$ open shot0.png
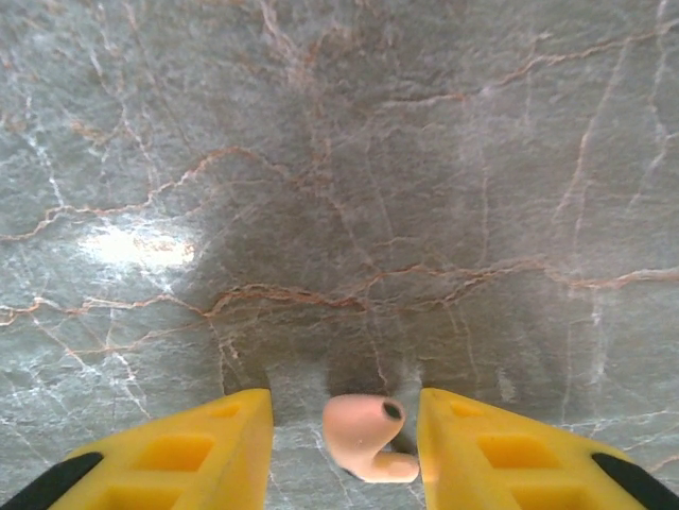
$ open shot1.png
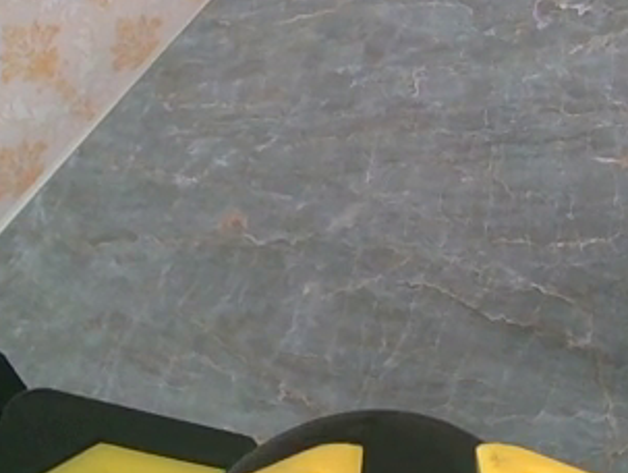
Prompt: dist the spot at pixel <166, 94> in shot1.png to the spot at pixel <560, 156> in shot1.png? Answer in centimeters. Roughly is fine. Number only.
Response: 31

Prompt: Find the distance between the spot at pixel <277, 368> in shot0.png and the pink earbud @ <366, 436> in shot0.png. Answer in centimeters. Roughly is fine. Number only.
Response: 2

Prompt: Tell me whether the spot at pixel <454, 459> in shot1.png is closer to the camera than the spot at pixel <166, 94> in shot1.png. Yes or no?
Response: yes

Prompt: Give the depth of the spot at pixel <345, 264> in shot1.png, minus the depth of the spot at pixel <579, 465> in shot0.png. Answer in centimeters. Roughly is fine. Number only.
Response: 38

